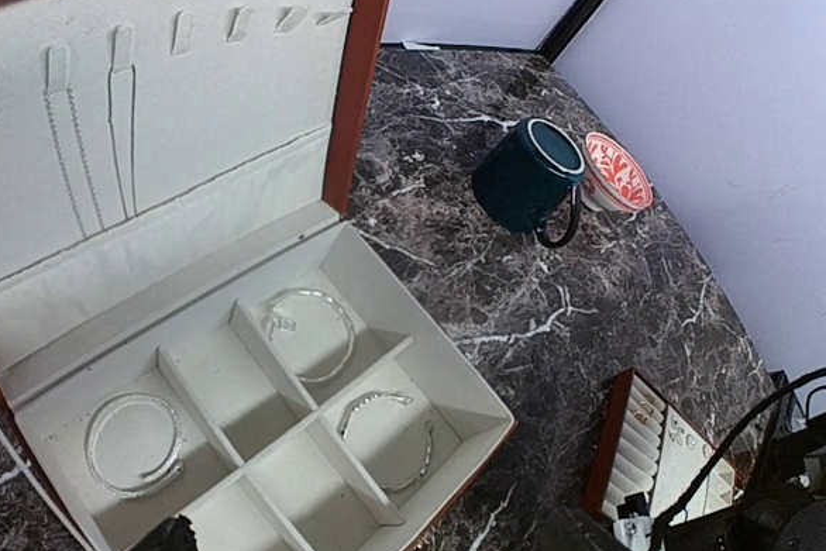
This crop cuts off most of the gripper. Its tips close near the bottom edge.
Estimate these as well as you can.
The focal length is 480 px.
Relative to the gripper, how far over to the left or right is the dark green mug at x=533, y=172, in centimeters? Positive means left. -14.8
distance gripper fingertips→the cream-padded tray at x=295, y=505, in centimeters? 19.5
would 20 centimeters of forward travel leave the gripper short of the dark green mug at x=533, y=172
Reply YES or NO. YES
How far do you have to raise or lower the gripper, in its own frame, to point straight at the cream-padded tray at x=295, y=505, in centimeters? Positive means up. -13.9
